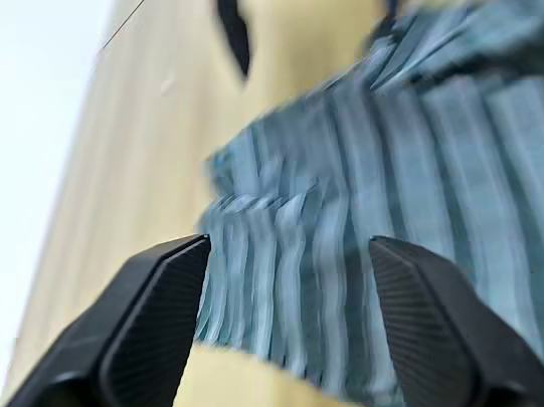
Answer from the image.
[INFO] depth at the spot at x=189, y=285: 8 cm
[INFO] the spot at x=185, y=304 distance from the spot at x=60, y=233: 73 cm
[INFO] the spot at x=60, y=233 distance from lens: 66 cm
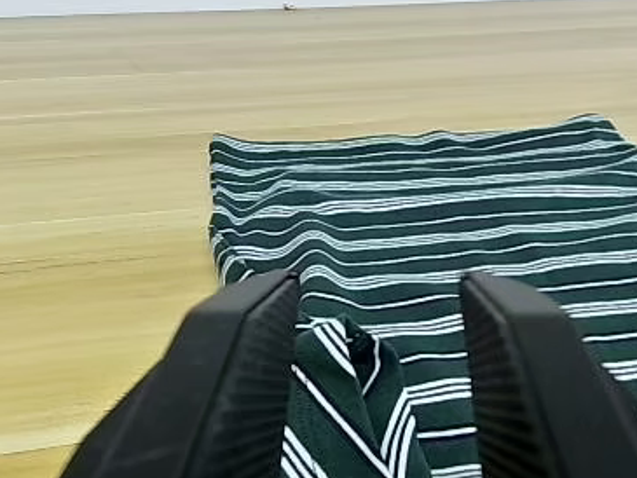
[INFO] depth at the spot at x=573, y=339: 7 cm
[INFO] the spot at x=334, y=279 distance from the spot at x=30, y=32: 54 cm
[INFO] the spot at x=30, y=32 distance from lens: 61 cm
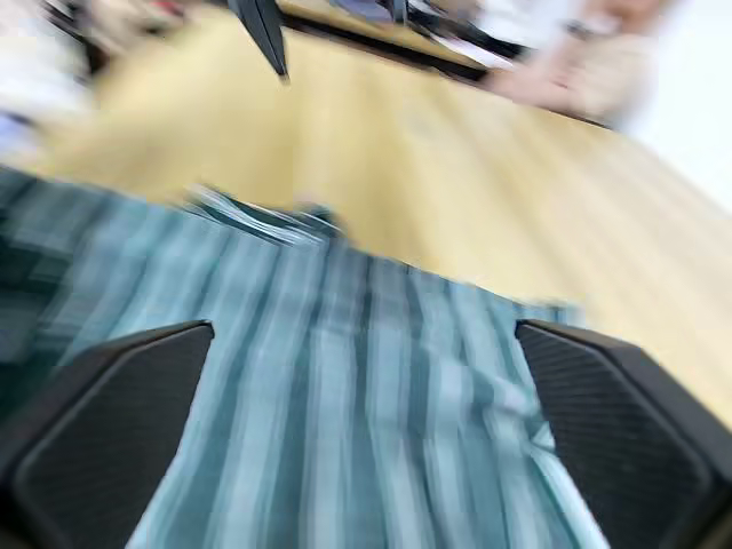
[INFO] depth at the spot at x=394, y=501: 17 cm
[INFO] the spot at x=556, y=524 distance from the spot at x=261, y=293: 22 cm
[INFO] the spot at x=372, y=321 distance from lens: 25 cm
